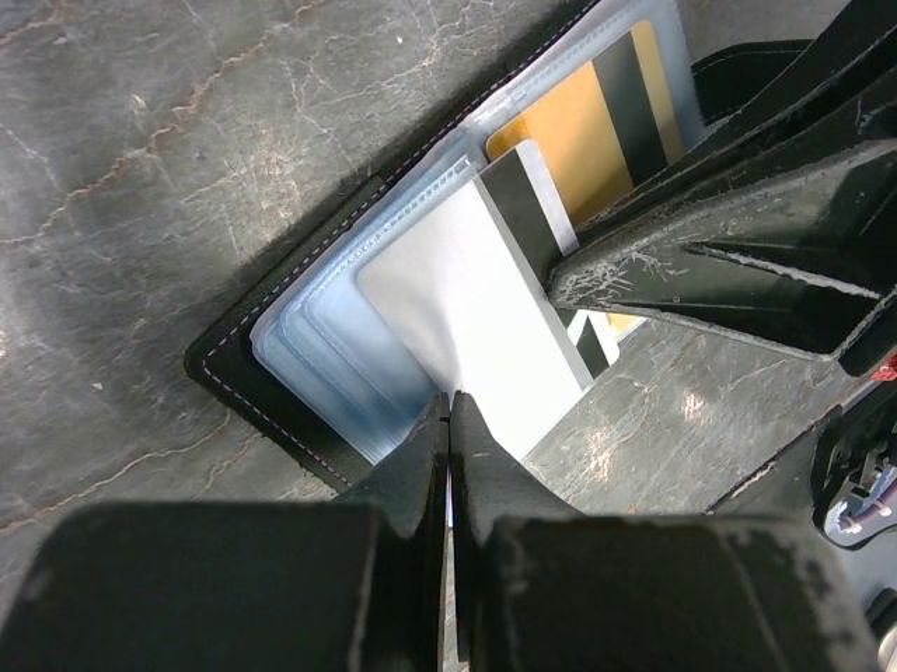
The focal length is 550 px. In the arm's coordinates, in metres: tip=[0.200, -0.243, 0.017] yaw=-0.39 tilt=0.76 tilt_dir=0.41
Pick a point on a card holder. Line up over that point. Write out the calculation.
Card holder: pixel (219, 360)
Where the gripper would land: (429, 395)
Offset right in the image ~ -0.055 m
Offset up in the image ~ 0.026 m
Image right, in the arm's axes = (cos(yaw), sin(yaw)) = (cos(-0.39), sin(-0.39)) = (0.925, -0.380)
Image up, in the arm's axes = (-sin(yaw), cos(yaw)) = (0.380, 0.925)
Move = offset right * image right + offset up * image up = -0.055 * (0.925, -0.380) + 0.026 * (0.380, 0.925) = (-0.041, 0.045) m
Target = tip + move = (0.200, -0.243) + (-0.041, 0.045) = (0.159, -0.198) m
Length of the move = sqrt((-0.041)**2 + 0.045**2) = 0.061 m
Lined up already (within 0.02 m)? 0.061 >= 0.02, so no
